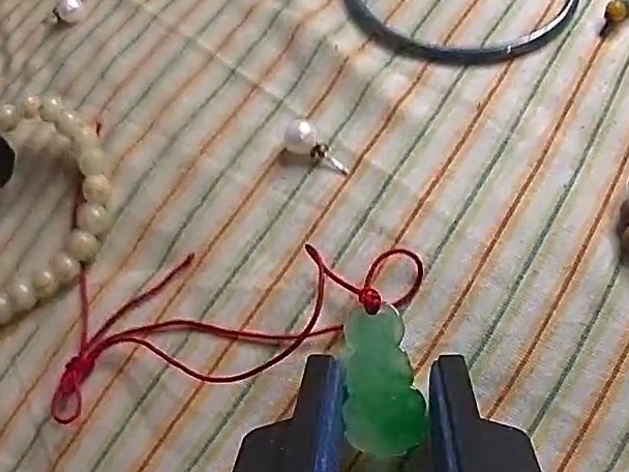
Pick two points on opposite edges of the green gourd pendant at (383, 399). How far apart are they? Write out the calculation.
Real size ≈ 3.0 cm
Edge pixels: (376, 312), (389, 461)
Apparent size = √((389 − 376)² + (461 − 312)²) = 150 px
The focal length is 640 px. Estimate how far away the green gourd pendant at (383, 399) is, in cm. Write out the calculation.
Distance = focal length × real size / apparent size = 640 × 3.0 / 150 = 12.8 cm
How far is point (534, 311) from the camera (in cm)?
13.3
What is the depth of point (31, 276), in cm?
14.6
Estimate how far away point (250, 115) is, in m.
0.162
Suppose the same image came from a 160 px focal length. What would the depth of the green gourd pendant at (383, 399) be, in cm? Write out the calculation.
Distance = focal length × real size / apparent size = 160 × 3.0 / 150 = 3.2 cm
